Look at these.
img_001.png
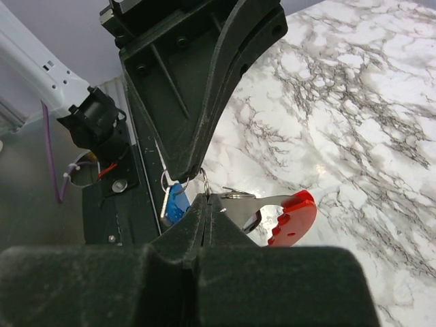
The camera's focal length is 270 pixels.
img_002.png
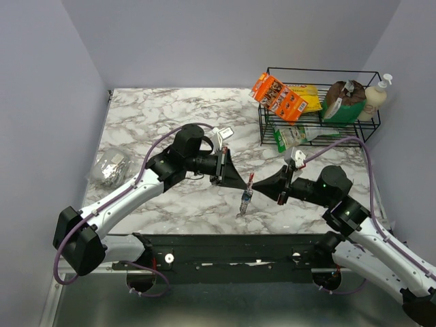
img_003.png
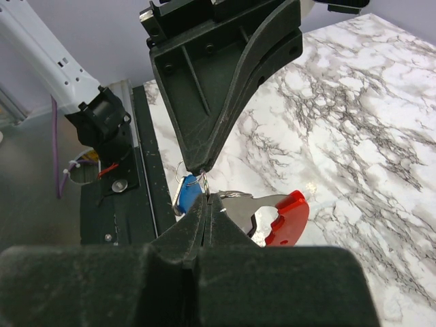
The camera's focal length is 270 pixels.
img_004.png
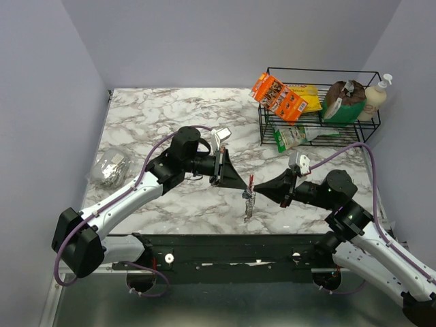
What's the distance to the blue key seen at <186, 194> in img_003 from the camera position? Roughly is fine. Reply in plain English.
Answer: I'd say 164 mm.
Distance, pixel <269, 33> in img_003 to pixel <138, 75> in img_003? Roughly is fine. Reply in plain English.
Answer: 666 mm or so.
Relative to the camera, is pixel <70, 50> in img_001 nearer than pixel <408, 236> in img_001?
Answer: no
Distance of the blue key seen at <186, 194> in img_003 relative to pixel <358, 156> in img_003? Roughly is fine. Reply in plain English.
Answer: I get 408 mm.
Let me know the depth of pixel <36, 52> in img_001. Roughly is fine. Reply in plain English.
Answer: That's 376 mm.
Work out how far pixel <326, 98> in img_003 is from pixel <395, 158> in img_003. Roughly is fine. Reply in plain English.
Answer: ~196 mm
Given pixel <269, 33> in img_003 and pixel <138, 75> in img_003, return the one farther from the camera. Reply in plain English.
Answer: Pixel <138, 75> in img_003 sits farther back.
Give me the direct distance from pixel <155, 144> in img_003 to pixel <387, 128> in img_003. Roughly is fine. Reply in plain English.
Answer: The distance is about 461 mm.
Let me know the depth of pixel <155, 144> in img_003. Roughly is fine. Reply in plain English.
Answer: 571 mm, roughly.
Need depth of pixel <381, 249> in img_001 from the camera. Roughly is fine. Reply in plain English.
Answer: 345 mm or so.
